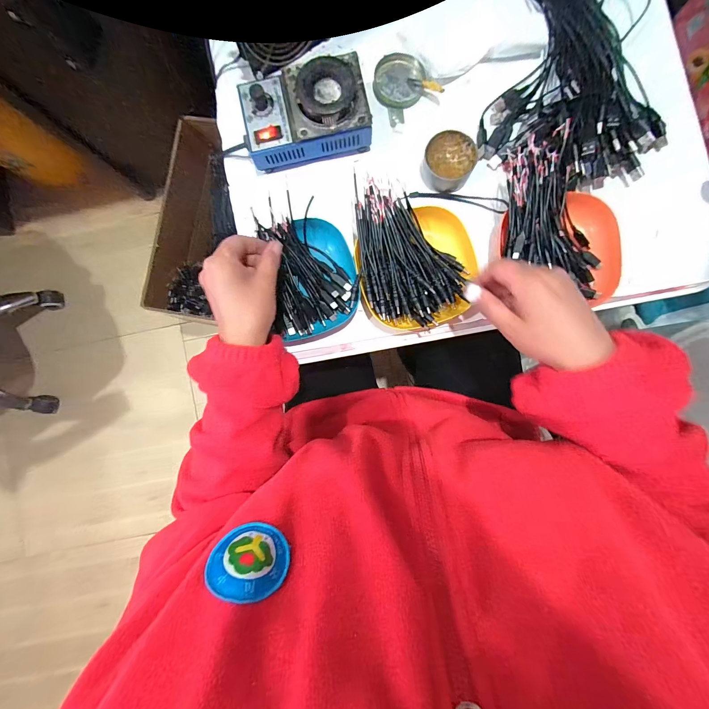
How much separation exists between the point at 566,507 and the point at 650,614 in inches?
2.65

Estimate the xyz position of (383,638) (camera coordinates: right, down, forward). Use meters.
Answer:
(0.015, 0.145, 0.160)

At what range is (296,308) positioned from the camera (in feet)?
1.268

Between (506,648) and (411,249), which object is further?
(411,249)

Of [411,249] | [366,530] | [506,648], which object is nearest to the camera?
[506,648]

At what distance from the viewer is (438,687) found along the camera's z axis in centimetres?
14.3

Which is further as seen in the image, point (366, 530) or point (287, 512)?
point (287, 512)

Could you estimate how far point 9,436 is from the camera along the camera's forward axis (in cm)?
93.4

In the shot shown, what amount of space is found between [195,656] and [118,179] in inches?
44.07

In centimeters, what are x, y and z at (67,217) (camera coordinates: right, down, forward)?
(-80.6, -38.5, 88.2)

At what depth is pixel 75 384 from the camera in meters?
0.995

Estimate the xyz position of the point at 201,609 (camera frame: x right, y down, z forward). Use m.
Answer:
(-0.085, 0.143, 0.175)

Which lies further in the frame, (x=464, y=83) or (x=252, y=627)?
(x=464, y=83)

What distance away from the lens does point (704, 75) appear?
2.041 feet

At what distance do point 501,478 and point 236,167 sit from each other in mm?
473

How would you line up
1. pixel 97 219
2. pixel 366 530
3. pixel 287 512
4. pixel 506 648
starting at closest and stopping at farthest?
1. pixel 506 648
2. pixel 366 530
3. pixel 287 512
4. pixel 97 219

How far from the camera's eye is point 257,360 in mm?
295

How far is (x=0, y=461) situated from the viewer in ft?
3.036

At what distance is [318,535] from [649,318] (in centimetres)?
94.4

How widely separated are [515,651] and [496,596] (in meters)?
0.025

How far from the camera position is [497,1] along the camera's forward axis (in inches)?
16.08

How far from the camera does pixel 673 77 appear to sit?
0.398 m

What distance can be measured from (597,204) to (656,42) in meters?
0.236
